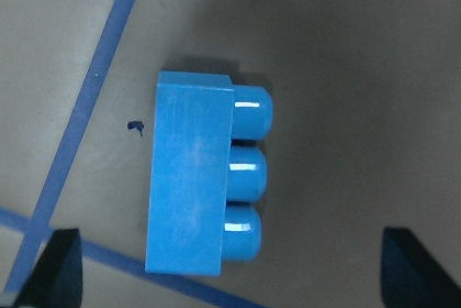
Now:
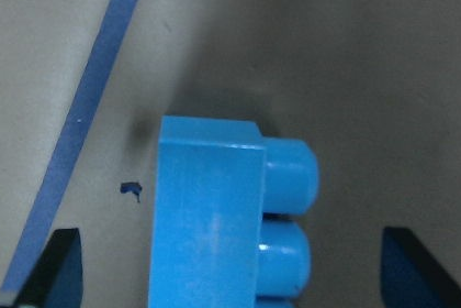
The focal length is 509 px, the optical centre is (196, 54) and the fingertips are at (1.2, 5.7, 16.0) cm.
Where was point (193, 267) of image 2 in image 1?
[182, 176]
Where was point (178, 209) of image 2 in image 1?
[171, 134]
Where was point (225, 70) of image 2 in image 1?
[206, 36]
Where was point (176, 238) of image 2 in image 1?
[169, 155]
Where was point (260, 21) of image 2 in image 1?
[233, 0]
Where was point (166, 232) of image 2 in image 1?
[162, 152]
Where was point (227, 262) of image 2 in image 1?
[206, 172]
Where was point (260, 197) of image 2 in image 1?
[230, 125]
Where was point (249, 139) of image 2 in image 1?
[223, 84]
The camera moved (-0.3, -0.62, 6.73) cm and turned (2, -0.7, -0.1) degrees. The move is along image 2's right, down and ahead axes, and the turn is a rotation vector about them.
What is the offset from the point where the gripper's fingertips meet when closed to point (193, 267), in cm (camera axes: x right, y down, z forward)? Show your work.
In image 1: (182, 176)
Lens distortion: small
Corrected for the turn = (182, 176) rotated by (-2, 0.7, 0.1) degrees = (188, 195)
Shift in y = 195 - 267 = -72 px
Pixels from centre = 195 - 54 = 141 px
Depth = (focal length * move down - pixels from centre * move ahead) / shift = (509 * (-0.62) - 141 * 6.73) / (-72) = (-315.58 - 948.93) / (-72) = -1264.51 / (-72) = 17.6 cm
Right of the camera = (x - centre x) * depth / focal length = (193 - 196) * 17.6 / 509 = -0.1 cm
Down from the camera = (y - centre y) * depth / focal length = (267 - 54) * 17.6 / 509 = 7.4 cm
Offset = (right, down, depth) - fingertips = (-0.1, 7.4, 17.6) - (1.2, 5.7, 16.0) = (-1.3, 1.7, 1.6) cm
Between the fingers? maybe
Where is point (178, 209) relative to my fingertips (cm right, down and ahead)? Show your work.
In image 1: (171, 134)
Lens distortion: small
Corrected for the turn = (171, 134) rotated by (-2, 0.7, 0.1) degrees = (177, 152)
Shift in y = 152 - 209 = -57 px
Pixels from centre = 152 - 54 = 98 px
Depth = (focal length * move down - pixels from centre * move ahead) / shift = (509 * (-0.62) - 98 * 6.73) / (-57) = (-315.58 - 659.54) / (-57) = -975.12 / (-57) = 17.1 cm
Right of the camera = (x - centre x) * depth / focal length = (178 - 196) * 17.1 / 509 = -0.6 cm
Down from the camera = (y - centre y) * depth / focal length = (209 - 54) * 17.1 / 509 = 5.2 cm
Offset = (right, down, depth) - fingertips = (-0.6, 5.2, 17.1) - (1.2, 5.7, 16.0) = (-1.8, -0.5, 1.1) cm
Between the fingers? maybe
